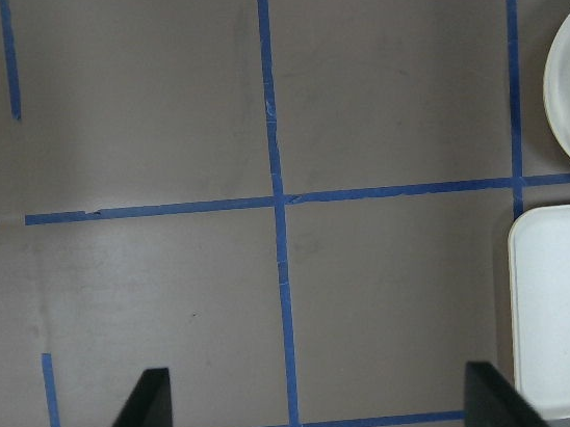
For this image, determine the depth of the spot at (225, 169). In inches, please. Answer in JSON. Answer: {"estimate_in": 18.5}
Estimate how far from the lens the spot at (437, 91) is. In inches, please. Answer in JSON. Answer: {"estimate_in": 18.3}
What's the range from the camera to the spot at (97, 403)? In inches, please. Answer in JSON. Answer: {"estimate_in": 19.7}
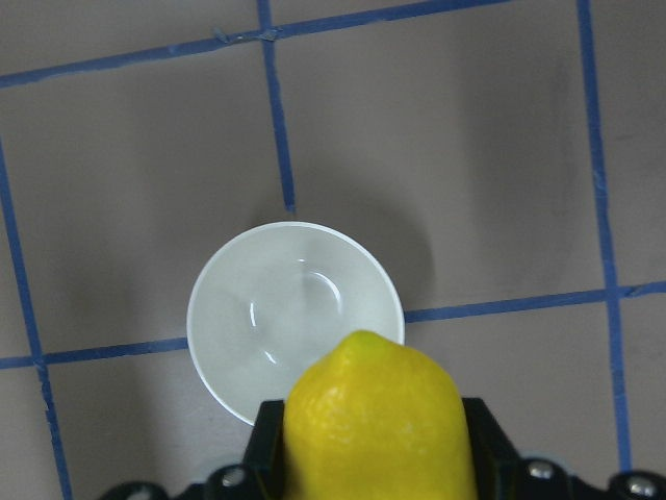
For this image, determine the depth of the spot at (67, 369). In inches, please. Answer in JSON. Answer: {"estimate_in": 16.6}
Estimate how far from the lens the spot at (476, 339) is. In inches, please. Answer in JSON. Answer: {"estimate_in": 15.5}
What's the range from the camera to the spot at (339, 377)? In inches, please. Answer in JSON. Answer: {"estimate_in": 5.3}
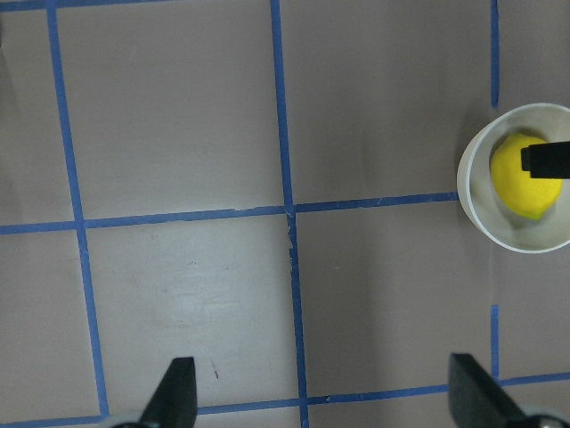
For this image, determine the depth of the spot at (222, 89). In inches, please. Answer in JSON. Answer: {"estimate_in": 17.9}
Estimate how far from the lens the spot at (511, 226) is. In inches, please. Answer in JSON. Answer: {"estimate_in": 18.5}
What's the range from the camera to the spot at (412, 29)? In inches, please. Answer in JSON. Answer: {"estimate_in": 17.9}
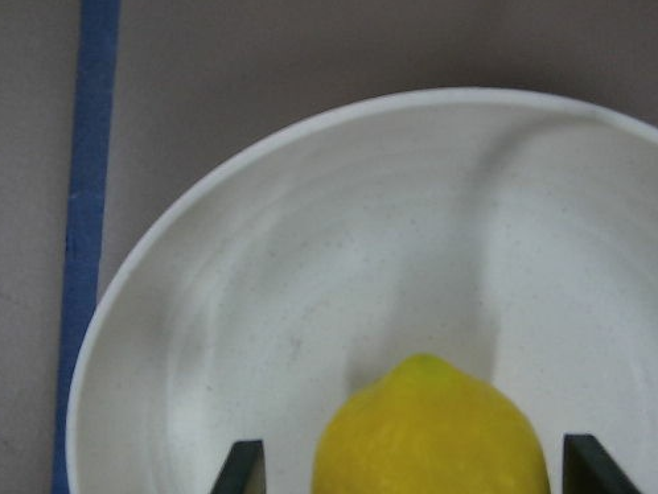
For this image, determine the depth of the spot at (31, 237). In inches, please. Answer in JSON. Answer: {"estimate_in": 6.9}
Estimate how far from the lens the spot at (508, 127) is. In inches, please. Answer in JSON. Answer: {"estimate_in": 5.4}
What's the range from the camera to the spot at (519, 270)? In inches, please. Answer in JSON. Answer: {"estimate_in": 6.3}
